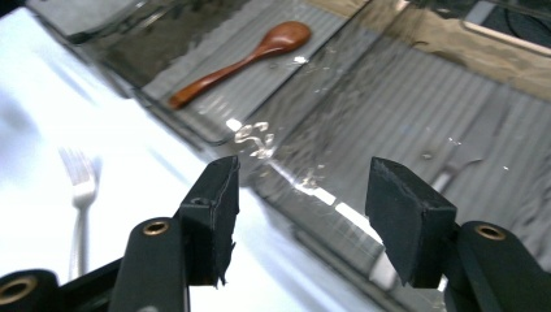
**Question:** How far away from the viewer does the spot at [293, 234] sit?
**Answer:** 224 mm

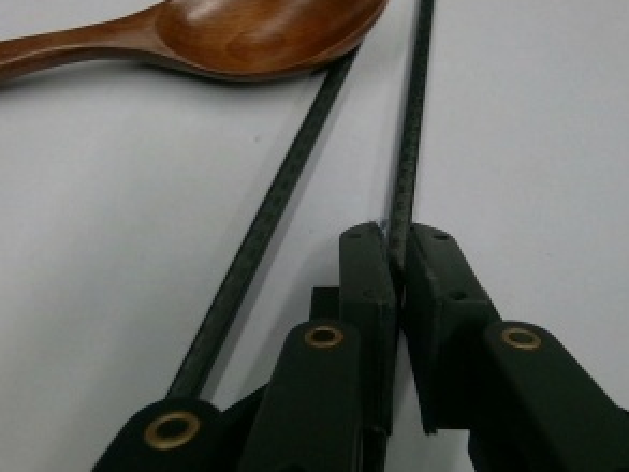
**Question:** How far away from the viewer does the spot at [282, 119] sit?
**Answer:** 132 mm

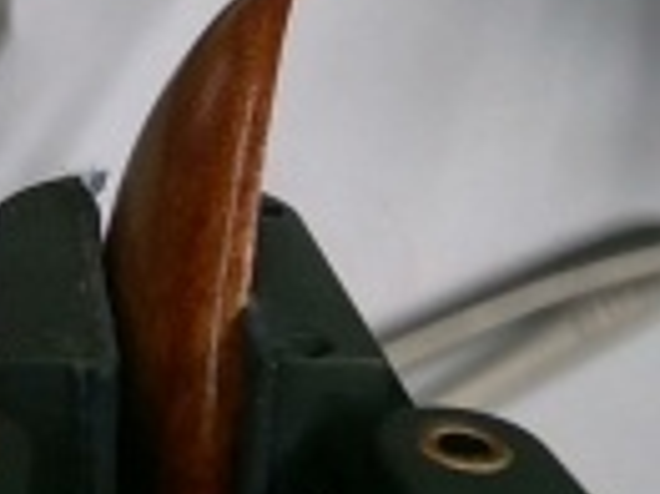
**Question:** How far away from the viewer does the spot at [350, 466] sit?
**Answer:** 79 mm

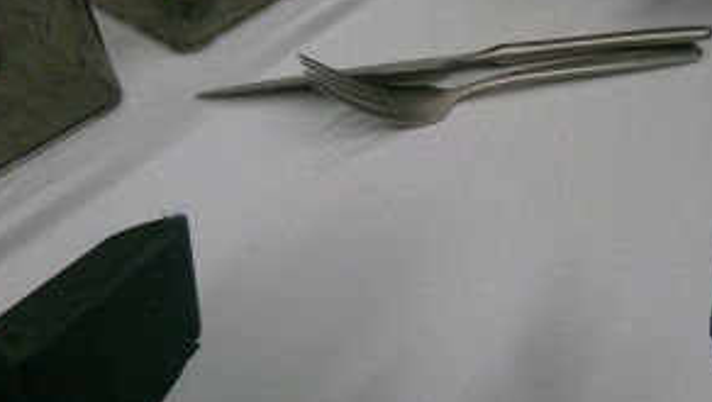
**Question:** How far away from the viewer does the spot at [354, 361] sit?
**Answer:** 144 mm

